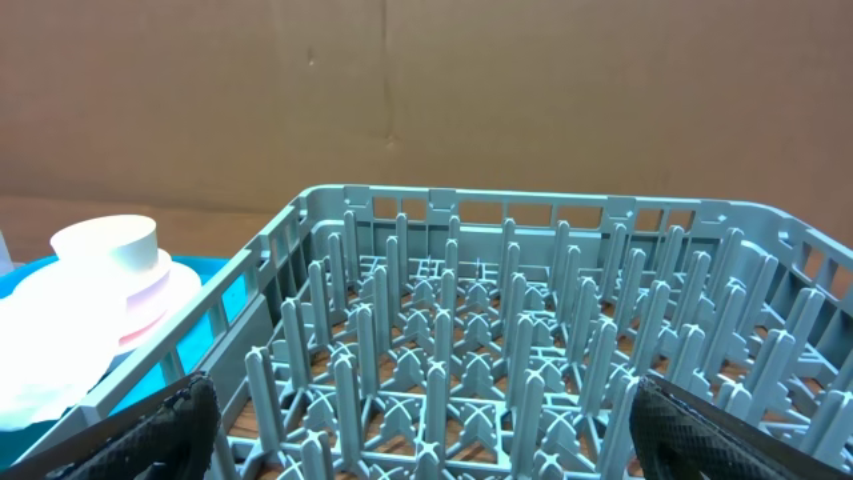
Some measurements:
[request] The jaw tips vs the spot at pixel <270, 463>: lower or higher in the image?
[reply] higher
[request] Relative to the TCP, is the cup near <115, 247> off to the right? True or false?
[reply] false
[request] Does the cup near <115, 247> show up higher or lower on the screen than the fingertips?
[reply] higher
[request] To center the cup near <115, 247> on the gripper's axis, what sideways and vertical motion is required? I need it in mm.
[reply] 257 mm left, then 84 mm down
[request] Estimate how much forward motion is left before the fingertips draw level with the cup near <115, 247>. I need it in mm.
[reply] 247 mm
